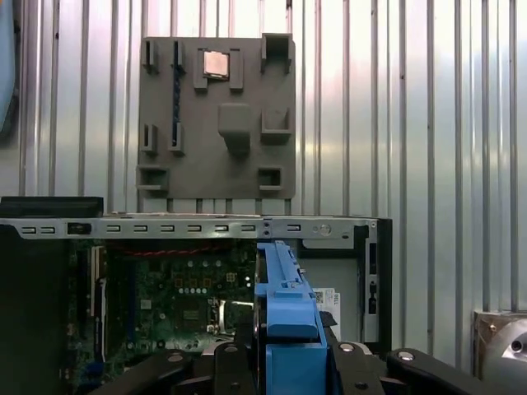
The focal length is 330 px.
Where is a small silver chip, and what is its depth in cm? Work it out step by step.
Pixel: (216, 61)
Endpoints: (215, 78), (217, 52)
Span in the image = √((217 - 215)² + (78 - 52)²) = 26 px
True span ≈ 3.5 cm
Depth = focal length · true span / span in the image = 330 · 3.5 / 26 = 44.4 cm
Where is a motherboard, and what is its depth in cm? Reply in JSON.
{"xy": [146, 296], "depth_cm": 41.7}
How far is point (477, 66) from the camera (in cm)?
45.9
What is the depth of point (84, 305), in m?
0.41
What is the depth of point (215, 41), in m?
0.44
